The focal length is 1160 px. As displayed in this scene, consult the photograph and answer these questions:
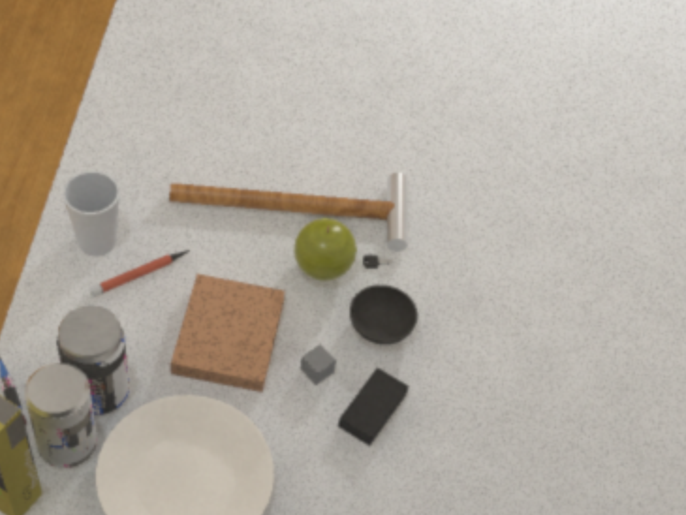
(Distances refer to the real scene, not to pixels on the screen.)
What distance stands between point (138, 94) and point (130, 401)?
0.49 meters

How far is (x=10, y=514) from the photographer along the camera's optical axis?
120.5 centimetres

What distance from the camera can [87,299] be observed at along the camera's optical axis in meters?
1.40

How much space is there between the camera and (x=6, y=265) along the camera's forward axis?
2.23m

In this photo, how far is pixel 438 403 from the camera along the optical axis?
4.458 feet

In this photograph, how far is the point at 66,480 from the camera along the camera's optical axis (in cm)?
125.1

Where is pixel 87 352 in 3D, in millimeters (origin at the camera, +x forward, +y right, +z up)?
(1205, -268, -99)

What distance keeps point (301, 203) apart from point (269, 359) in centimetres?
23.2

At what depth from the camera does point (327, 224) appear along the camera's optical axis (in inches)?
55.59

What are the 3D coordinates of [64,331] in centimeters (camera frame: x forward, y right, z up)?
(121.7, -29.5, -7.8)

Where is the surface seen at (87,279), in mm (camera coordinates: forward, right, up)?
(1413, -314, -26)

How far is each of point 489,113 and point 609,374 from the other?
1.434 feet

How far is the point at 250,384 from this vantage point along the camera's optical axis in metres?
1.33

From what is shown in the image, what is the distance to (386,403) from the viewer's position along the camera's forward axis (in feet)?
4.35

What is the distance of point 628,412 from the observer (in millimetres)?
1378
